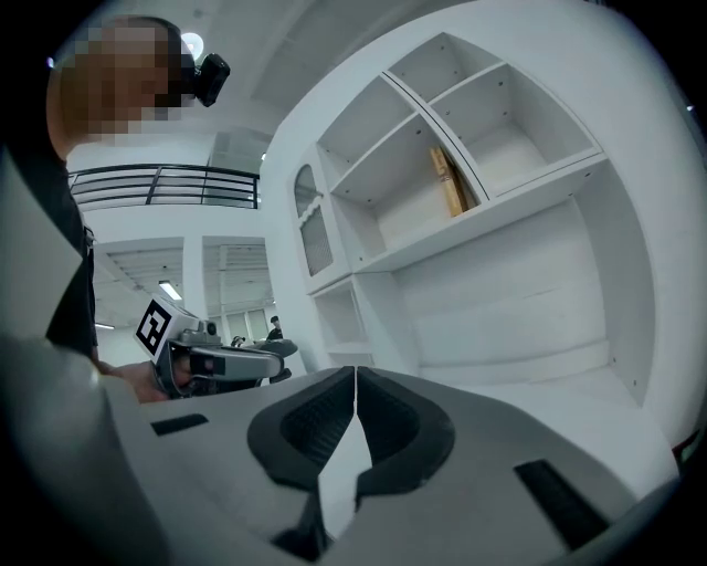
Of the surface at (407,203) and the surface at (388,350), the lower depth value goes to the surface at (388,350).
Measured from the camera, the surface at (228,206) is one hundred ninety-five centimetres away.
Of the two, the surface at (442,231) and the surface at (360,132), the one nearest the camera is the surface at (442,231).
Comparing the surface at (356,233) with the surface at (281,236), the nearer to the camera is the surface at (356,233).
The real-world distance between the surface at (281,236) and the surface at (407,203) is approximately one hundred forty-three centimetres.
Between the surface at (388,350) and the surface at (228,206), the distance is two hundred seventy-five centimetres.
